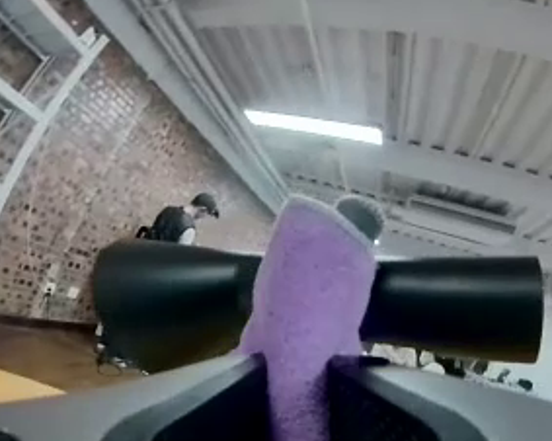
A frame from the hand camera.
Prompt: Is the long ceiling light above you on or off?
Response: The long ceiling light is on.

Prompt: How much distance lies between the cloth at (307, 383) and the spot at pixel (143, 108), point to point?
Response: 2.79 m

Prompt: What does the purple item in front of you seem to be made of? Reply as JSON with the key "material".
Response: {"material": "fabric"}

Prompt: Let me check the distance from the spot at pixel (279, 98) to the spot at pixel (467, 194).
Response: 2.40 m

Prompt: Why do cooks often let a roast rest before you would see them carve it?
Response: Resting lets the meat hold on to more of its juices when it is cut.

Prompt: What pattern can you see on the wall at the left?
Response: The wall has a brick pattern with many darker bricks scattered across it.

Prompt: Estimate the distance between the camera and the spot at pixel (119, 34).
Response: 1.93 m

